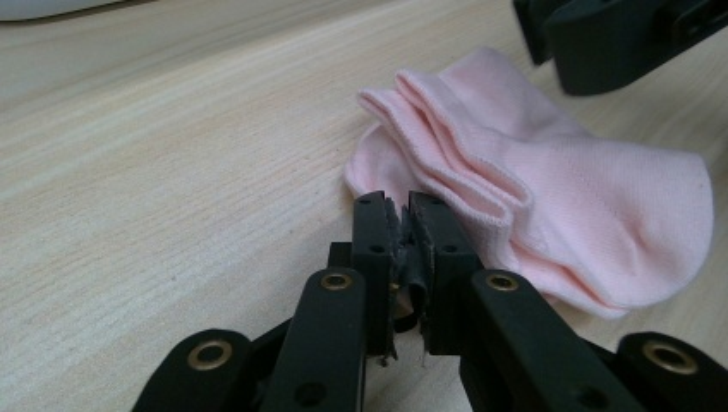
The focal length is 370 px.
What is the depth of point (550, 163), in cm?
11.9
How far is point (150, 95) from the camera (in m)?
0.132
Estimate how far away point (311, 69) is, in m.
0.153
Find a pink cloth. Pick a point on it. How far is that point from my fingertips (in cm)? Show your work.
Where the fingertips would meet: pixel (395, 230), depth ~ 11.4 cm
Pink cloth: pixel (582, 208), depth ~ 10.0 cm
Forward = object depth - fingertip depth = 10.0 - 11.4 = -1.4 cm
Right of the fingertips ~ 4.9 cm
Down from the fingertips ~ -0.7 cm
Distance = sqrt(forward**2 + right**2 + down**2) = sqrt((-1.4)**2 + 4.9**2 + (-0.7)**2) = 5.1 cm
